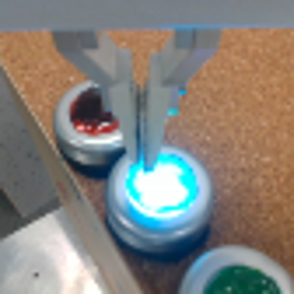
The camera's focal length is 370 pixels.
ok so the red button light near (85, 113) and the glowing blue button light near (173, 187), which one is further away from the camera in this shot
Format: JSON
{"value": "red button light"}
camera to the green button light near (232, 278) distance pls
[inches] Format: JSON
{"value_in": 8}
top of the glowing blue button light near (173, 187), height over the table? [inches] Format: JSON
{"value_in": 2}
